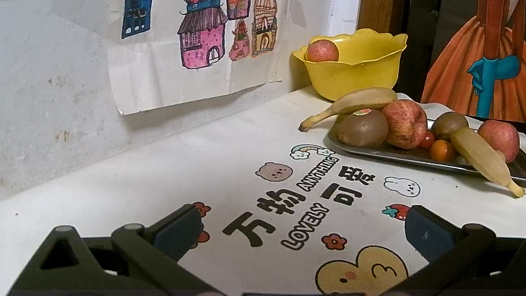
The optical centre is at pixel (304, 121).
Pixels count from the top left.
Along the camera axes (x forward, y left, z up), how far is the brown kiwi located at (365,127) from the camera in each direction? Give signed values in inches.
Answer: (14.6, -2.9, 0.1)
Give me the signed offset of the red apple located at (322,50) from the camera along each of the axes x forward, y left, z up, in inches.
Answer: (23.2, -1.5, 5.9)
